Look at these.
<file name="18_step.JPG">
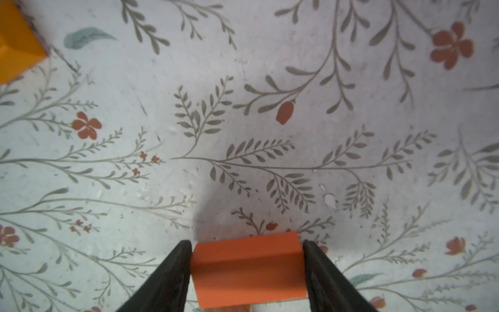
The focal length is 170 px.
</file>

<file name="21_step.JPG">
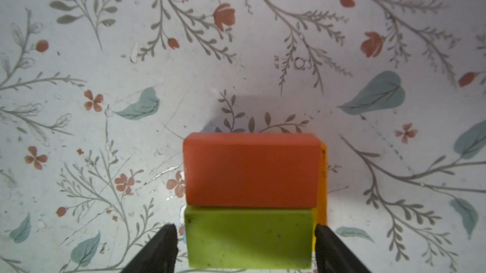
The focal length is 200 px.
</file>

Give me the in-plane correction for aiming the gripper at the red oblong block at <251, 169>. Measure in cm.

0 cm right, then 3 cm up

